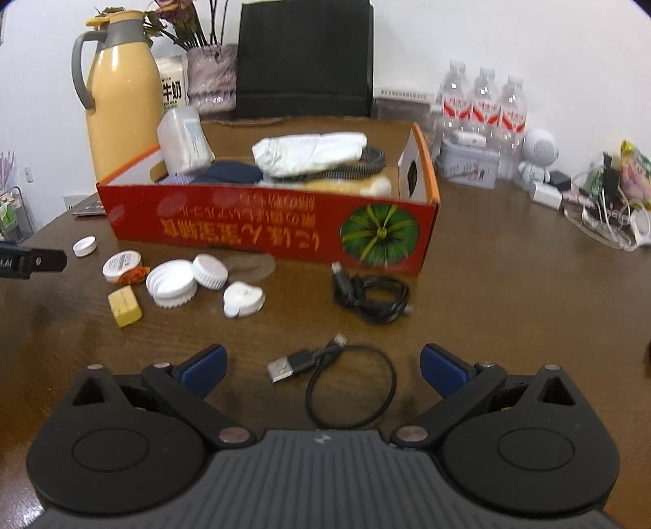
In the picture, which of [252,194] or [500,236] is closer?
[252,194]

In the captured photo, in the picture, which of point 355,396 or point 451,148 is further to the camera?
point 451,148

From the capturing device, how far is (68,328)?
0.175 m

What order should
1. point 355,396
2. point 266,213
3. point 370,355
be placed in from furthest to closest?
point 266,213 > point 370,355 > point 355,396

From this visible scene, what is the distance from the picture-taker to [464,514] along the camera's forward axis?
0.032 meters

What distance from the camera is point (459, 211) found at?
369 mm

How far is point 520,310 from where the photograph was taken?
213mm

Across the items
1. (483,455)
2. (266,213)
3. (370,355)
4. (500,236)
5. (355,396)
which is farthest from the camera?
(500,236)

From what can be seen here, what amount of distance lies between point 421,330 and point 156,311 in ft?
0.627

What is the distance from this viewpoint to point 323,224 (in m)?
0.225

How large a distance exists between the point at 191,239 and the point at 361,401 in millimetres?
208

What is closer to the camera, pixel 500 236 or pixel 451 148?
pixel 500 236

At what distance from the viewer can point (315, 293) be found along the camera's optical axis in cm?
22.4

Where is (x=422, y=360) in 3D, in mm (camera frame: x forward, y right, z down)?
(131, 45, 40)

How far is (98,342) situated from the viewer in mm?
170

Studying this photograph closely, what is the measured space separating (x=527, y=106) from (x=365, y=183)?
1.686 ft

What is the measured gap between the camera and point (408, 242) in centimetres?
22.0

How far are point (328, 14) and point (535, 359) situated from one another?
563mm

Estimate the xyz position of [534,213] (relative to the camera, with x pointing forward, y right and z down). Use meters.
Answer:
(0.397, 0.337, -0.095)

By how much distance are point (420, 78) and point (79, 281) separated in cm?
64.9

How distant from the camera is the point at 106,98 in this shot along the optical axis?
0.988 ft

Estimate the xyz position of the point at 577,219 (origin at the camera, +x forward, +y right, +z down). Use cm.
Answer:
(39.5, 44.8, -9.4)

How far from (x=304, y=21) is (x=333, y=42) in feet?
0.232
